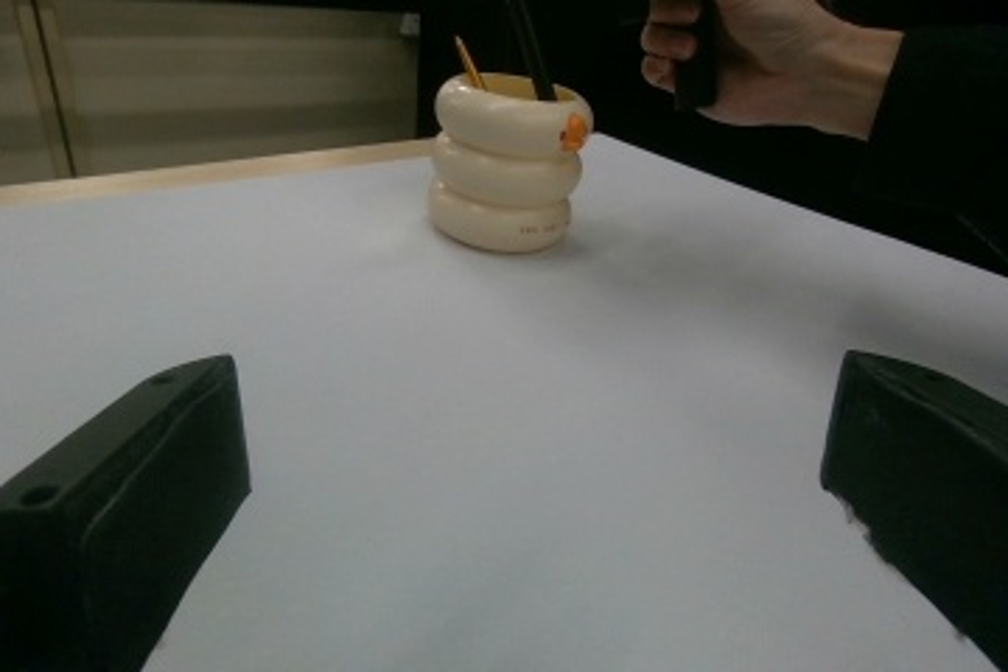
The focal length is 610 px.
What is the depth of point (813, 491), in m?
0.25
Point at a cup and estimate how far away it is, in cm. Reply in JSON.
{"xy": [511, 135], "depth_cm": 35.7}
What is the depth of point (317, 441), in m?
0.24
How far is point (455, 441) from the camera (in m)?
0.25
